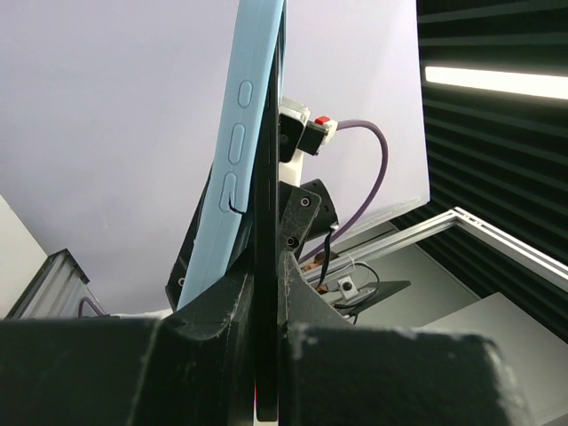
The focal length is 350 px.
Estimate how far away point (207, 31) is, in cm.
66.5
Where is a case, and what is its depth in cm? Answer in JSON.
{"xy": [238, 160], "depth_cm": 10.7}
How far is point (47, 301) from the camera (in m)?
0.624
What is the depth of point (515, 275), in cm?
255.7
